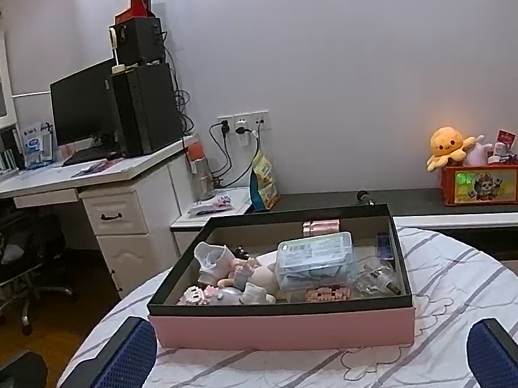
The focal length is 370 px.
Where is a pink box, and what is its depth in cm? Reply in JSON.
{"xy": [358, 321], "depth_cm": 34.8}
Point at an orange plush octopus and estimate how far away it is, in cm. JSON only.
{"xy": [448, 147], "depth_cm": 132.9}
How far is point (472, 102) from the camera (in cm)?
139.9
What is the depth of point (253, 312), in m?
0.35
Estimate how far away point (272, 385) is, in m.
0.32
